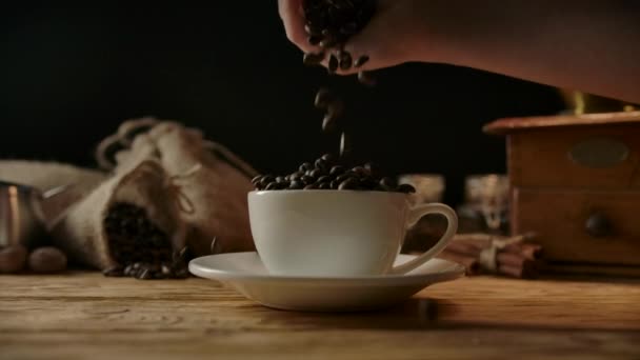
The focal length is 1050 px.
Please estimate how far the white saucer located at x=321, y=286 lies from the white coffee cup located at x=339, y=232. Roughly 1.6 in
What is the maximum extent of the white saucer located at x=321, y=286? Roughly 5.5 in
I want the one farther from the camera, the white saucer located at x=321, y=286 or the burlap sack located at x=196, y=181. The burlap sack
From end to end, how long is the white coffee cup located at x=339, y=232? Roughly 4.3 in
Say the depth of the white coffee cup located at x=339, y=232. Roughly 22.1 in
